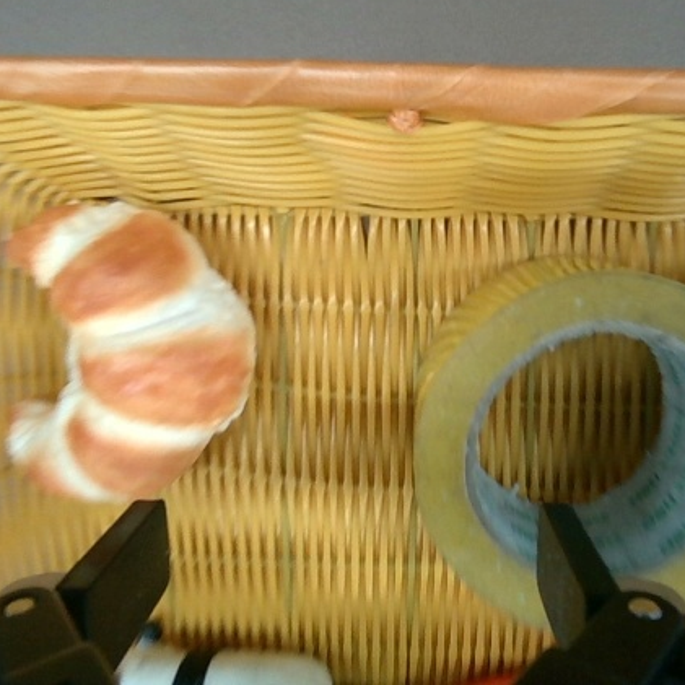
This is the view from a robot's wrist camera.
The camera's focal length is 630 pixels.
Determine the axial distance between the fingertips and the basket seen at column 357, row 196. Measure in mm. 59
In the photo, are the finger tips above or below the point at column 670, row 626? above
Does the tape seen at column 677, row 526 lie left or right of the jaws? right
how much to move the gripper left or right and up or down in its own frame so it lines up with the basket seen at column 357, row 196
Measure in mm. left by 2, then up by 93
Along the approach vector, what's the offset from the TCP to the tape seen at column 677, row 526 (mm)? 35
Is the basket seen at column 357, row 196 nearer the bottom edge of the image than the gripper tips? no
